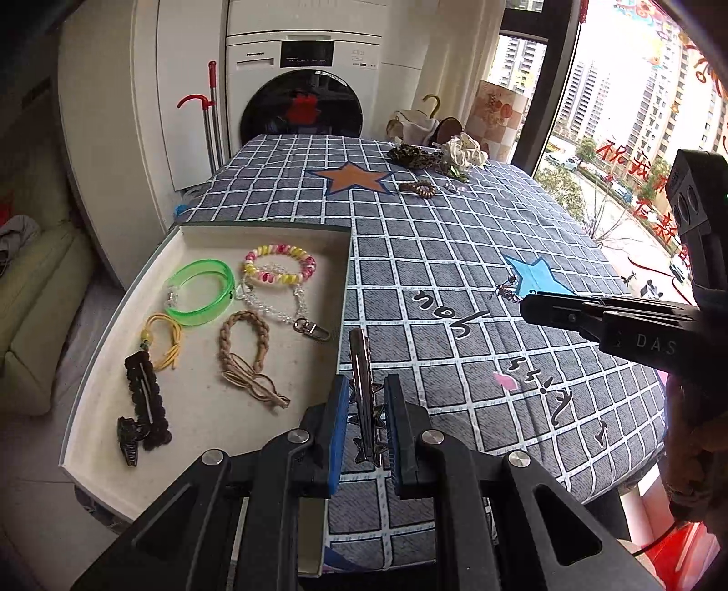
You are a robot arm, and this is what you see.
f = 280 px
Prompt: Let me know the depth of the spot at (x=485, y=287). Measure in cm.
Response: 29.8 centimetres

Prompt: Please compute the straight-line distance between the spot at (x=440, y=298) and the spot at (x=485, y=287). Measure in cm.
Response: 6.4 centimetres

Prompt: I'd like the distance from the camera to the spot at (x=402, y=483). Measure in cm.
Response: 6.6 centimetres

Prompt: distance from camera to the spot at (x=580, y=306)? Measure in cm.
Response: 12.2 centimetres

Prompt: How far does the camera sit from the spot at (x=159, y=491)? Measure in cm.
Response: 12.5 centimetres

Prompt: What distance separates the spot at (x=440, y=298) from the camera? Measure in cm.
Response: 27.8 centimetres

